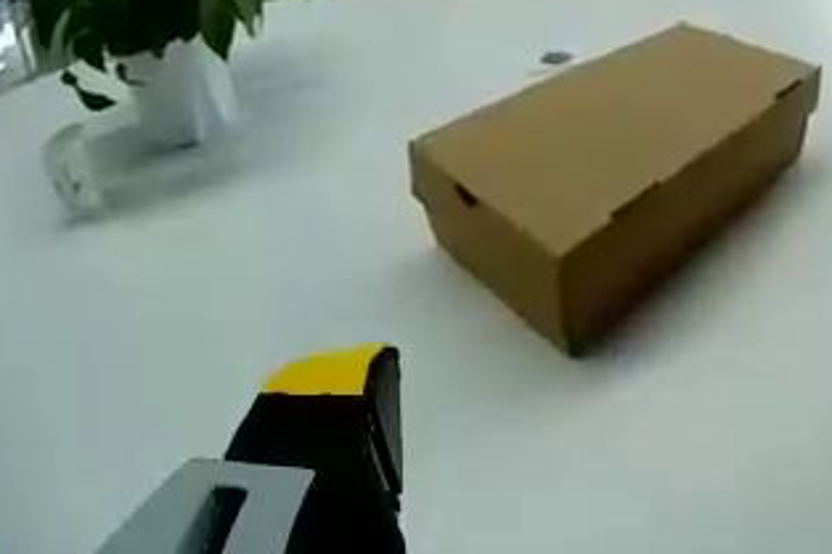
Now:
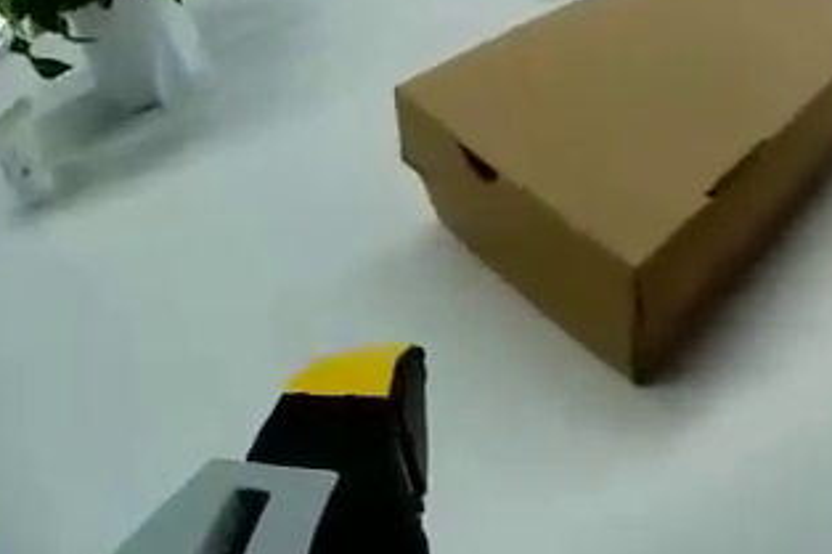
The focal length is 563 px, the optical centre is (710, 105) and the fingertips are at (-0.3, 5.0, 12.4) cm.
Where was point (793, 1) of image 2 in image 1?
[710, 82]
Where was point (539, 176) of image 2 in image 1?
[506, 202]
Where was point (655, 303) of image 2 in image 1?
[579, 288]
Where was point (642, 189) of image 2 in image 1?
[572, 209]
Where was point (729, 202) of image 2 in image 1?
[638, 222]
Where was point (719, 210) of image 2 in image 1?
[626, 227]
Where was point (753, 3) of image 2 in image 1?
[677, 85]
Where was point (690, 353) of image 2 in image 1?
[618, 335]
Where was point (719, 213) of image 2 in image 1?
[626, 229]
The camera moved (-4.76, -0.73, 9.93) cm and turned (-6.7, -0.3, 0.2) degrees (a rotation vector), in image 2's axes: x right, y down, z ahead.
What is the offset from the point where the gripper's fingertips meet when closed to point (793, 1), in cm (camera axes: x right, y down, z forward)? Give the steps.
In image 1: (710, 82)
Lens distortion: small
Corrected for the turn = (710, 82) rotated by (6.7, 0.3, -0.2) degrees = (713, 15)
Parallax in x = 713 - 793 = -80 px
Pixels from centre = 713 - 710 = 3 px
Depth = (focal length * move right - pixels from centre * move ahead) / parallax = (563 * (-4.76) - 3 * 9.93) / (-80) = (-2679.88 - 29.79) / (-80) = -2709.67 / (-80) = 33.9 cm
Right of the camera: about 5.1 cm
Down from the camera: about -6.4 cm
Offset = (right, down, depth) - fingertips = (5.1, -6.4, 33.9) - (-0.3, 5.0, 12.4) = (5.4, -11.4, 21.5) cm
Between the fingers? no
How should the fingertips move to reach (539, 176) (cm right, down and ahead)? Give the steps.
In image 1: (506, 202)
Lens distortion: too large to triangulate
Depth by eye: about 19.6 cm
Right of the camera: about -6.2 cm
Down from the camera: about 2.6 cm
Offset = (right, down, depth) - fingertips = (-6.2, 2.6, 19.6) - (-0.3, 5.0, 12.4) = (-5.9, -2.4, 7.2) cm
Between the fingers? no
